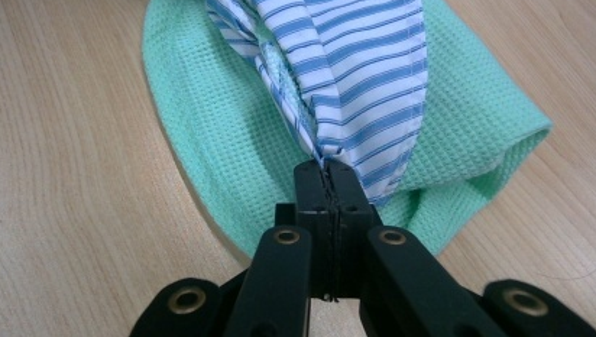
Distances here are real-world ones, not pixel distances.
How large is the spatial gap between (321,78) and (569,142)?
16.1cm

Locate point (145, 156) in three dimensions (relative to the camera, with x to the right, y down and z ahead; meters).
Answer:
(-0.058, -0.004, 0.119)

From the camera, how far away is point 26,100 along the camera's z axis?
0.382ft

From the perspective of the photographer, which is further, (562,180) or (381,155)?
(562,180)

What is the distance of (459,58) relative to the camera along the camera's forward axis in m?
0.124

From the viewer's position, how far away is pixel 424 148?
11.6 centimetres

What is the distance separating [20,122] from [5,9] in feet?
0.176

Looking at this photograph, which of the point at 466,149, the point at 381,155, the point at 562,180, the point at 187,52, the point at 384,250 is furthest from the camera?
the point at 562,180

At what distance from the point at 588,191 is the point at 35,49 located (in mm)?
266

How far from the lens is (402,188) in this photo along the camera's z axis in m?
0.116

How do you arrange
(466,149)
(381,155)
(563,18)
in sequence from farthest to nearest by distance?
(563,18)
(466,149)
(381,155)

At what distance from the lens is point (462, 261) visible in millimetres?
132

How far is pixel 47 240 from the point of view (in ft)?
0.335

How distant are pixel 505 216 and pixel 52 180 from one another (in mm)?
187

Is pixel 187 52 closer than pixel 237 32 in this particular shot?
No

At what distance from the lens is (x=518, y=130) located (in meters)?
0.115

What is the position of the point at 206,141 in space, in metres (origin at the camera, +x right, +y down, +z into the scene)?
(-0.038, -0.011, 0.128)

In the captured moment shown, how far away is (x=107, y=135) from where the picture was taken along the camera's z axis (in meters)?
0.119

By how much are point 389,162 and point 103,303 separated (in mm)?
101

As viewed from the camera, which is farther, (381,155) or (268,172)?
(268,172)

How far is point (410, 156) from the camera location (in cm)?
10.4

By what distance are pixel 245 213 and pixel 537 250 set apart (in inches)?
5.19

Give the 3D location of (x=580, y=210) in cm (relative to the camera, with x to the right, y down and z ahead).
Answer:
(14.1, 2.1, 15.7)
